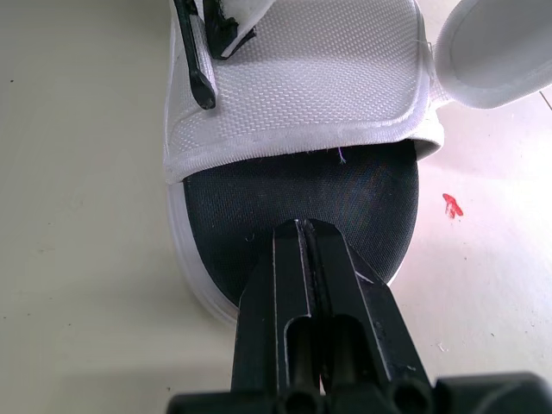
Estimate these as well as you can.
<question>I want the one farther from the camera, point (307, 141) or point (168, 293).</question>
<answer>That's point (168, 293).</answer>
<question>Taking depth into account, what's the distance between point (137, 351) and point (84, 320)?</question>
<answer>It's about 0.7 in.</answer>
<question>need distance point (288, 38) to point (307, 141)</question>
<answer>Somewhere around 1.4 in.</answer>
<question>Please estimate how far point (291, 174) lies from point (41, 380).</question>
<answer>About 3.7 in.</answer>
<question>Say the depth of point (288, 38).</question>
<answer>The camera is 3.9 in from point (288, 38).</answer>
<question>Depth to point (41, 380), please.</question>
<answer>Maybe 3.6 in.</answer>
